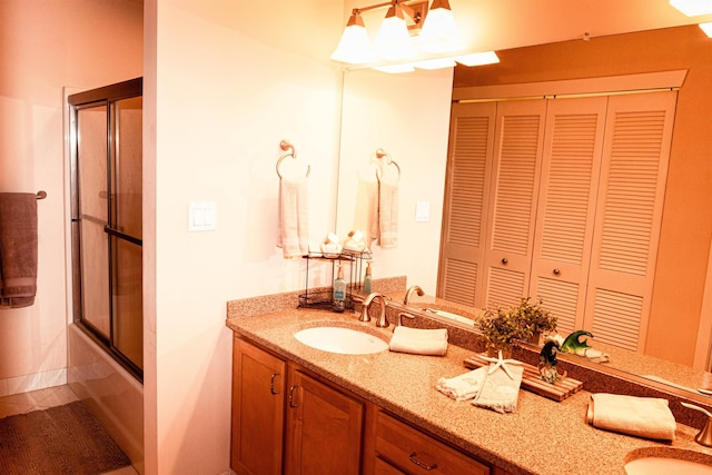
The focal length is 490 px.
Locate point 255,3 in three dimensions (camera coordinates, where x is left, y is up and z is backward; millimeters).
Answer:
(405, 939, -1954)

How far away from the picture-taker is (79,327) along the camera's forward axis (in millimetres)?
3027

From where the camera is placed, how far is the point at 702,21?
1353mm

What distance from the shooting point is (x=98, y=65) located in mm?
3096

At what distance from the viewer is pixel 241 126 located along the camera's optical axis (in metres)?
2.00

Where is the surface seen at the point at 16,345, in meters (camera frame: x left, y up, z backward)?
(2.09, -0.66, -2.99)

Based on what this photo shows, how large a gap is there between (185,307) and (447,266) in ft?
3.49

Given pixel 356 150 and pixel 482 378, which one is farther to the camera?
pixel 356 150

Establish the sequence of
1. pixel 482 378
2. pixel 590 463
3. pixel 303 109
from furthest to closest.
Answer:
pixel 303 109, pixel 482 378, pixel 590 463

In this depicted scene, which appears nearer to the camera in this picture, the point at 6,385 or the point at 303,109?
the point at 303,109

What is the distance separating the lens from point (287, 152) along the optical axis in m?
2.17

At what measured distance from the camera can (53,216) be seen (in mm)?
3043

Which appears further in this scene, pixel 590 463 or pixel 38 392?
pixel 38 392

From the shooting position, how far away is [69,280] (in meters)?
3.13

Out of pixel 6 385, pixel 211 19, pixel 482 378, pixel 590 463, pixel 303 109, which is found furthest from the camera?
pixel 6 385

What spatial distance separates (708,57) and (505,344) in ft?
3.31

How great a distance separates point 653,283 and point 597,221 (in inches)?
9.5

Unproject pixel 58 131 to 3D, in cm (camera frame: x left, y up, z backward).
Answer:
(183, 65, -299)

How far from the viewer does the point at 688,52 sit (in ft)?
4.51

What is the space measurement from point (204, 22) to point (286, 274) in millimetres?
1092

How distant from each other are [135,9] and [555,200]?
2951 mm

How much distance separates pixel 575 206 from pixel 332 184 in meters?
1.16

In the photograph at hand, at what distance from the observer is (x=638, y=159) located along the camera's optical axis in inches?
56.5
